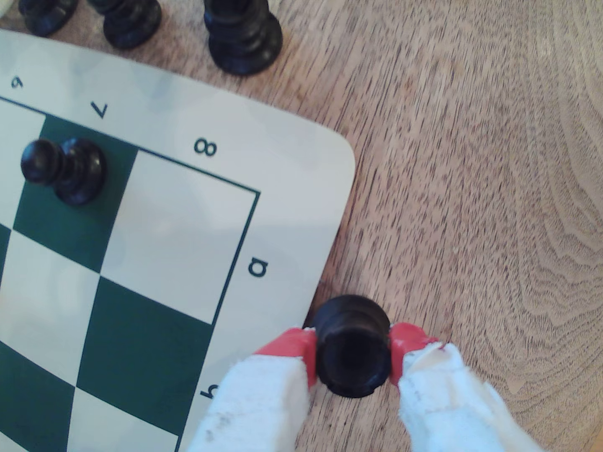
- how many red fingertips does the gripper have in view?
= There are two red fingertips.
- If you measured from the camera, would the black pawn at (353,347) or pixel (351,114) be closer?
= black pawn at (353,347)
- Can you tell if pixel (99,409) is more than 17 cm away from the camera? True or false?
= false
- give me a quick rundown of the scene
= The gripper is holding a black chess piece just off the edge of a chess mat on a wooden table. One dark piece stands on the visible part of the board, and more dark pieces sit on the table at the top of the view.
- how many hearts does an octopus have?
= Three hearts
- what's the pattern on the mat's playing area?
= Green and white checks
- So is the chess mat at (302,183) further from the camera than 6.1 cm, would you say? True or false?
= true
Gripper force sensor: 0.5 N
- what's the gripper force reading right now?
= The gripper force sensor reads 0.5 N.
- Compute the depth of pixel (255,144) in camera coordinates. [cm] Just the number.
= 13.3
